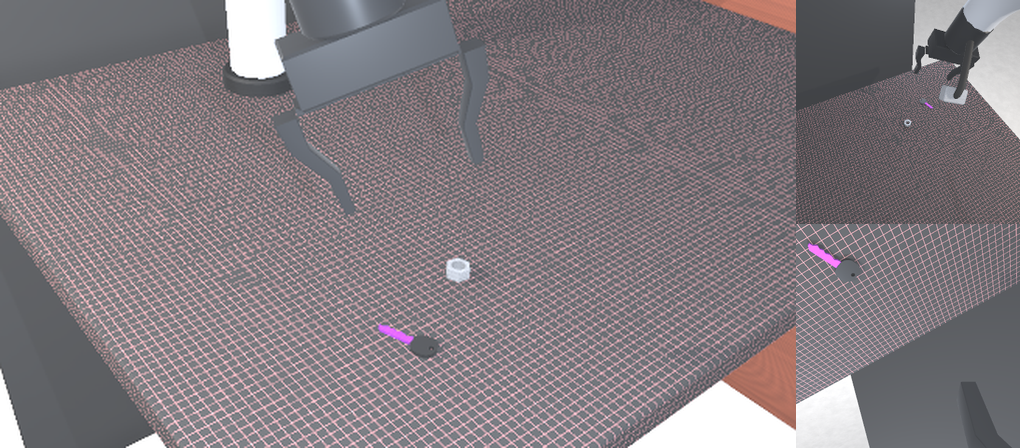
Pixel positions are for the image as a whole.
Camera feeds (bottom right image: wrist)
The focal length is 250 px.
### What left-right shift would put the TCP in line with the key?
3.8 cm left to line up with the key.

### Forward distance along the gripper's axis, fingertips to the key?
About 13.3 cm, forward only.

